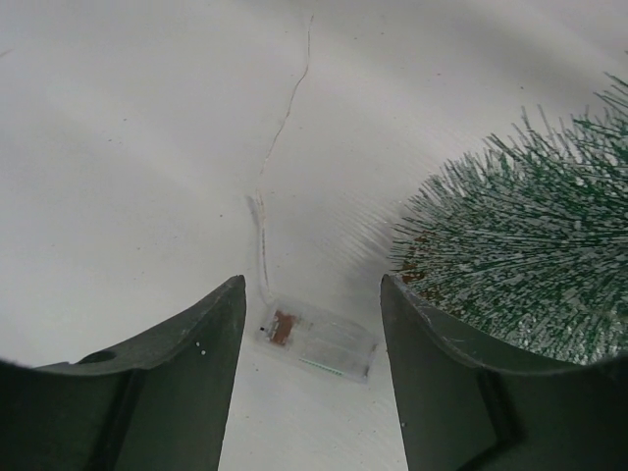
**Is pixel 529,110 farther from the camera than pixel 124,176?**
Yes.

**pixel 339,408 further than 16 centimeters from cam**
Yes.

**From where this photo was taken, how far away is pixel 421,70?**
34.3 centimeters.

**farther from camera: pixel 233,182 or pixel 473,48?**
Pixel 473,48.

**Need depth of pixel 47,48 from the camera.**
31.2 centimeters.

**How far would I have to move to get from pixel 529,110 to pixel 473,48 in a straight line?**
7.7 centimeters.

